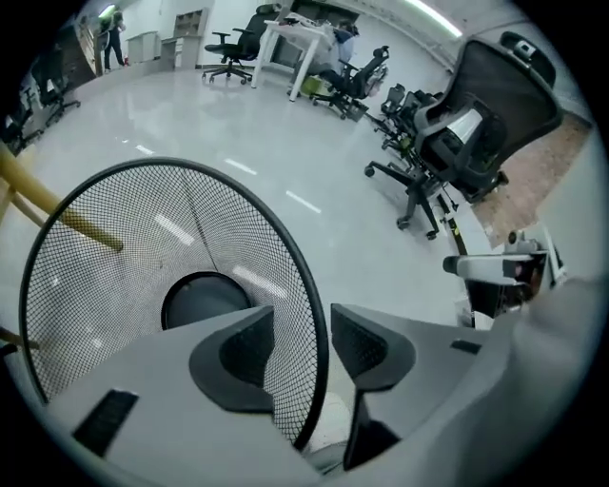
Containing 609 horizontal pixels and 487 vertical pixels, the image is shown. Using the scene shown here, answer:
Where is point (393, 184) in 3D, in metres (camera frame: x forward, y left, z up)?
(0.948, -0.695, 0.418)

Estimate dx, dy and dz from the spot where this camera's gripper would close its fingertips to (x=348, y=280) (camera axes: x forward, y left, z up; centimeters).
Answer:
(29.8, -13.1, -7.0)

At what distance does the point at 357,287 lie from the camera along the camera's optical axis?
0.41 metres

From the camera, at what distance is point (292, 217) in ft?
1.43

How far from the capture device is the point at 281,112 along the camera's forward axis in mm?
843

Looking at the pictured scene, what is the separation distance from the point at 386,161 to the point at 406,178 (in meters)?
0.67

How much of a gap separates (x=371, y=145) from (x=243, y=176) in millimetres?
1506

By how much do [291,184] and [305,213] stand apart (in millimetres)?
134

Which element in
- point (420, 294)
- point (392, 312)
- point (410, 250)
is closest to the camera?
point (392, 312)

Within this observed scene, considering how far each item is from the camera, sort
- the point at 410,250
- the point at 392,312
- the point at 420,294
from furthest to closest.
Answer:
the point at 410,250, the point at 420,294, the point at 392,312

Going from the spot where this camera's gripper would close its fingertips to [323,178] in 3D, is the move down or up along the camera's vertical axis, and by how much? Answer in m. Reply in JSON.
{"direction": "up", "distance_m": 0.318}

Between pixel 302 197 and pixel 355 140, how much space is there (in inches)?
43.55

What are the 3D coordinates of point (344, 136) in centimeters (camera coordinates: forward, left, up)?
(105.5, -36.8, 88.1)

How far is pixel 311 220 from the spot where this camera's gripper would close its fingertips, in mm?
367

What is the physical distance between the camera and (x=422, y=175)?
64.9cm

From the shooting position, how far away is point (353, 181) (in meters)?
0.69

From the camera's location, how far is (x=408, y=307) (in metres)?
0.45

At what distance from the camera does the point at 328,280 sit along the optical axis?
384 mm

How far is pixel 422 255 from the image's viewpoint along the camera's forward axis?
0.66m

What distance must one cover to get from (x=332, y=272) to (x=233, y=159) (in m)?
0.52

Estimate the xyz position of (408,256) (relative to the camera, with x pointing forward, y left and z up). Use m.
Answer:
(0.592, -0.509, -0.084)

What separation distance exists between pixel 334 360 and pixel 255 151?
748mm

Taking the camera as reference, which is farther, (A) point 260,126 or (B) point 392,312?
(A) point 260,126

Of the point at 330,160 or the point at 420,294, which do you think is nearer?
the point at 420,294

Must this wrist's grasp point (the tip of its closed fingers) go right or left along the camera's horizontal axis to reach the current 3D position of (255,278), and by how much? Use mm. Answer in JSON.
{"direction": "left", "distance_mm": 92}

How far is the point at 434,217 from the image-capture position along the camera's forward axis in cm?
72.8

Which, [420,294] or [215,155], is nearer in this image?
[215,155]
